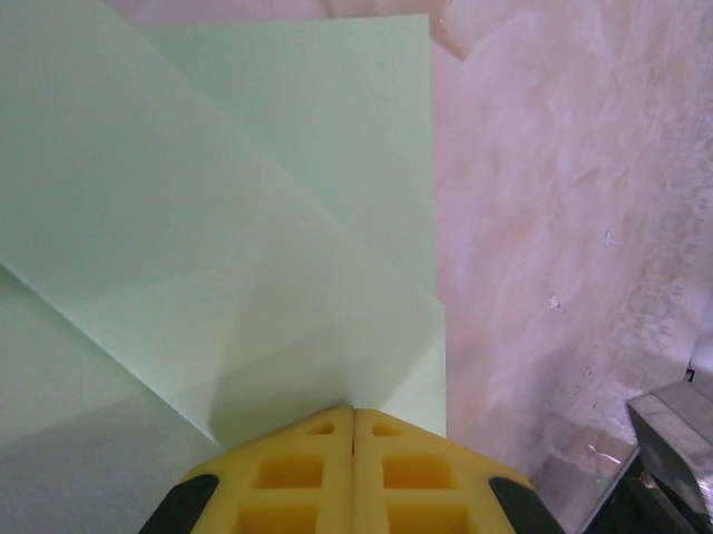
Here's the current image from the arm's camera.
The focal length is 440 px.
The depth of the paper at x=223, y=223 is 62 millimetres.
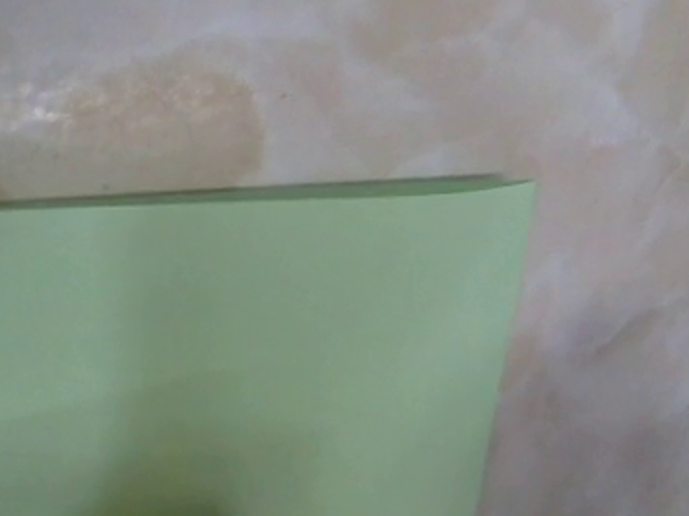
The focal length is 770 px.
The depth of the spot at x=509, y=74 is 115 millimetres.
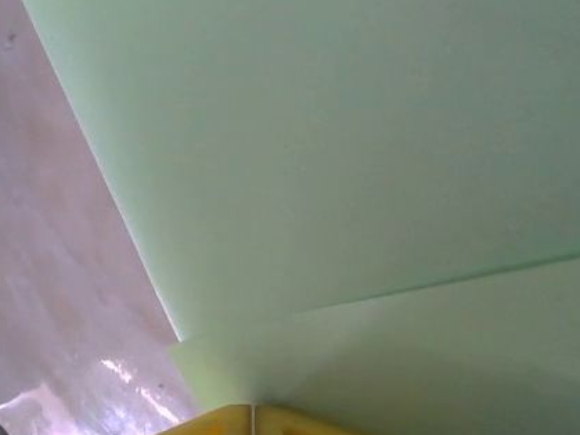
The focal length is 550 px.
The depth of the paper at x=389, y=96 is 70 millimetres.
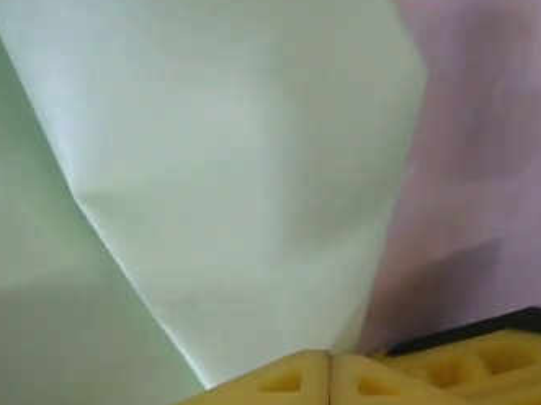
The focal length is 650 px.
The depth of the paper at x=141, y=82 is 77 millimetres.
